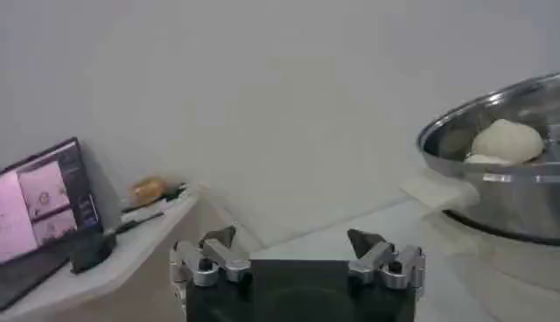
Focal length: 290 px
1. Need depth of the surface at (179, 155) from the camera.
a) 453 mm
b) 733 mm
b)
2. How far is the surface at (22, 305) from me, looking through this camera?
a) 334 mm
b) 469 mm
b)
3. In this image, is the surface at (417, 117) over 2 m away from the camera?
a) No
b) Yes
a)
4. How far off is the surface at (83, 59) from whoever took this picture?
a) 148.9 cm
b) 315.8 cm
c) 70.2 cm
c)
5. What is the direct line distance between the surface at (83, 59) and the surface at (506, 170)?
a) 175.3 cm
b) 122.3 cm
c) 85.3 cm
c)
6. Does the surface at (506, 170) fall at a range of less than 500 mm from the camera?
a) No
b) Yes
b)
